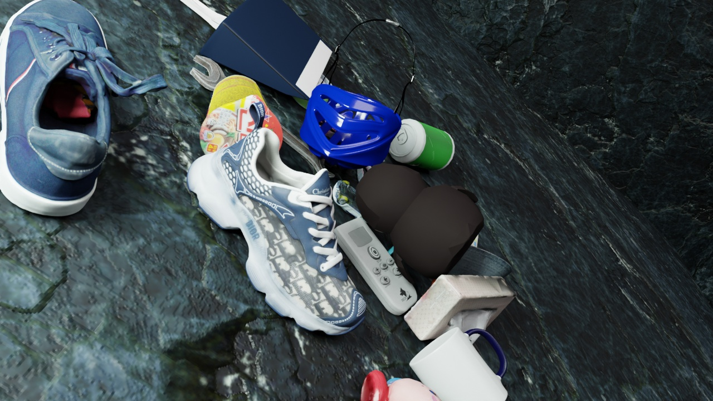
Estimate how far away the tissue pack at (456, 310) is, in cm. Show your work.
Edge pixels: (403, 317), (515, 295)
Real size across the view ≈ 16.6 cm
Size in pixels = √((515 − 403)² + (317 − 295)²) = 114 px
Focal length ≈ 510 px
Distance from the camera = focal length × real size ÷ size in pixels = 510 × 16.6 ÷ 114 = 74.3 cm
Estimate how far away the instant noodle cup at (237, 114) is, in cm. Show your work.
Edge pixels: (199, 133), (282, 132)
Real size across the view ≈ 11.0 cm
Size in pixels = √((282 − 199)² + (133 − 132)²) = 83 px
Distance from the camera = focal length × real size ÷ size in pixels = 510 × 11.0 ÷ 83 = 67.6 cm
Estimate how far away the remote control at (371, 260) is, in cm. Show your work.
Edge pixels: (344, 222), (408, 309)
Real size across the view ≈ 15.4 cm
Size in pixels = √((408 − 344)² + (309 − 222)²) = 108 px
Distance from the camera = focal length × real size ÷ size in pixels = 510 × 15.4 ÷ 108 = 72.7 cm
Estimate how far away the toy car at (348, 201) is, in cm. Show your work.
Edge pixels: (346, 180), (355, 217)
Real size across the view ≈ 5.9 cm
Size in pixels = √((355 − 346)² + (217 − 180)²) = 38 px
Distance from the camera = focal length × real size ÷ size in pixels = 510 × 5.9 ÷ 38 = 79.2 cm
